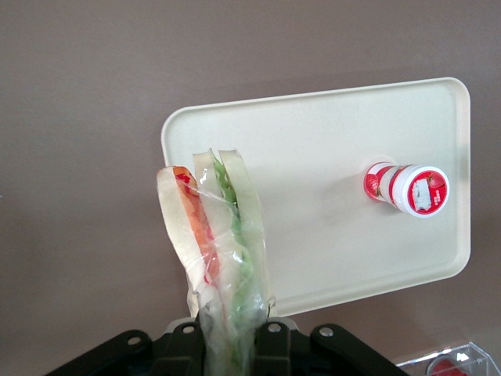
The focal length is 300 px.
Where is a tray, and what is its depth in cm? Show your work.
Location: (329, 140)
Edges: (312, 93), (337, 304)
Apparent span = √((337 - 312)² + (304 - 93)²) = 212 px
Physical span ≈ 26.9 cm
Depth = focal length · physical span / apparent span = 300 · 26.9 / 212 = 38.1 cm
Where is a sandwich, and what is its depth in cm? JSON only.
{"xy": [219, 234], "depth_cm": 15.2}
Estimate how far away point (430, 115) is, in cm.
38.2
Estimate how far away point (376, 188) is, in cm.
35.4
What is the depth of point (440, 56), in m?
0.37
